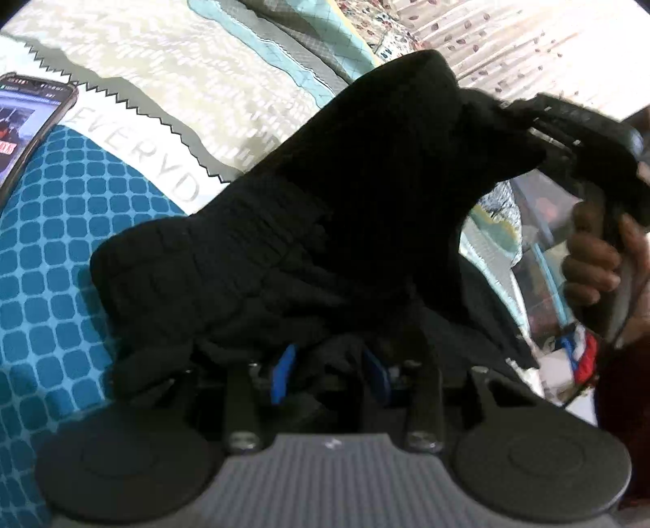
the spot at pixel x=107, y=107 depth (from camera): 12.1 centimeters.
larger camera distance the spot at pixel x=285, y=55 or the spot at pixel x=115, y=144: The spot at pixel x=285, y=55.
the spot at pixel x=562, y=103 → the spot at pixel x=477, y=87 length: 136.4 centimeters.
measured depth of the spot at pixel x=477, y=87: 110.3 centimeters.
deeper of the spot at pixel x=541, y=190 and the spot at pixel x=218, y=89: The spot at pixel x=541, y=190.
